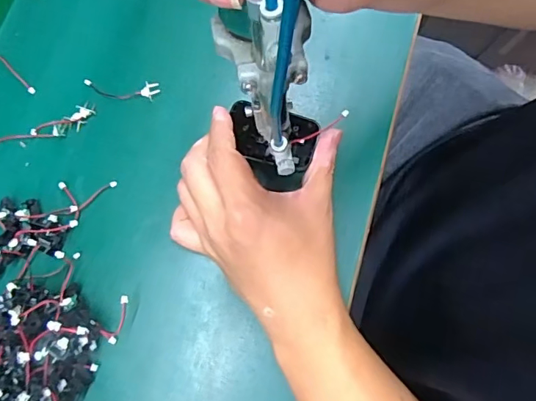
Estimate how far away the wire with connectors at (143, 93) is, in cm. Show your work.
Edge pixels: (83, 84), (160, 87)
True size ≈ 6.4 cm
Size in the image = √((160 − 83)² + (87 − 84)²) = 77 px
Focal length ≈ 490 px
Distance = focal length × true size / size in the image = 490 × 6.4 / 77 = 40.7 cm
